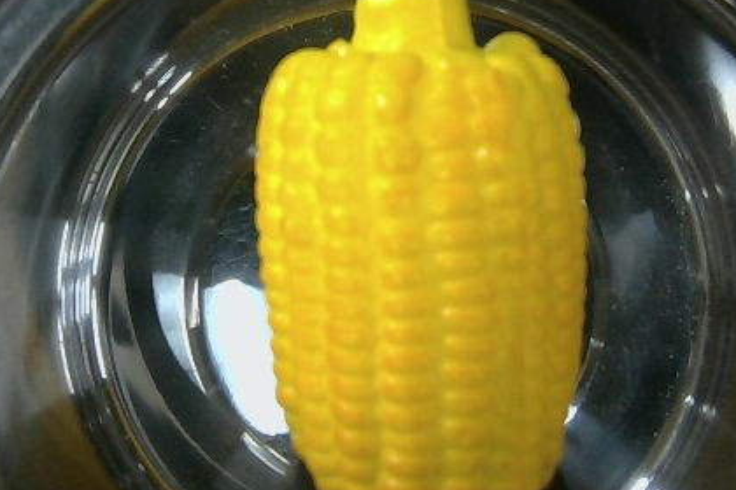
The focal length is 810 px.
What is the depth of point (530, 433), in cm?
13.2
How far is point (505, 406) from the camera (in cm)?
12.8
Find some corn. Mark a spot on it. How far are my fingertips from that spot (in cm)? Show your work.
Where the fingertips would meet: at (421, 480), depth ~ 16.0 cm
Corn: at (421, 216), depth ~ 12.3 cm
Forward = object depth - fingertip depth = 12.3 - 16.0 = -3.7 cm
Right of the fingertips ~ -0.3 cm
Down from the fingertips ~ -5.4 cm
Total distance = sqrt(forward**2 + right**2 + down**2) = sqrt((-3.7)**2 + (-0.3)**2 + (-5.4)**2) = 6.6 cm
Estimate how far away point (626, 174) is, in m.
0.251
